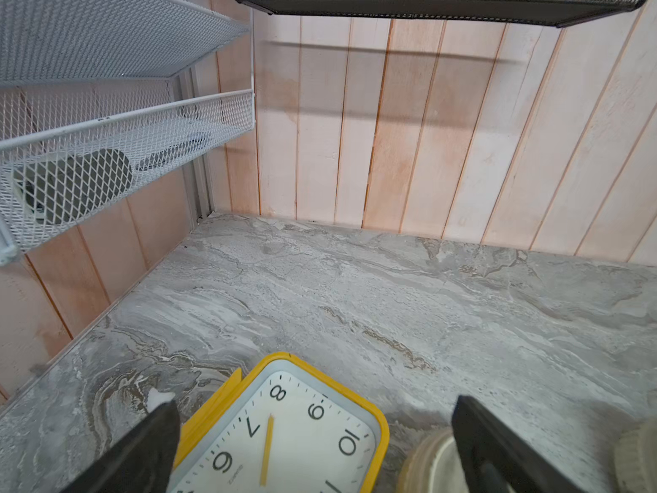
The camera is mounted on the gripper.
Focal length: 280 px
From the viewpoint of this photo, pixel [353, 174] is 17.4 inches away.
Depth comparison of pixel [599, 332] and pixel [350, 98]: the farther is pixel [350, 98].
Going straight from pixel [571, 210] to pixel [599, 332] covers 8.0 inches.
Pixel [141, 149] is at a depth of 8.0 inches.
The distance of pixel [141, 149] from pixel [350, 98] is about 11.0 inches.
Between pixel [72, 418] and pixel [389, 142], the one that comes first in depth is pixel [72, 418].
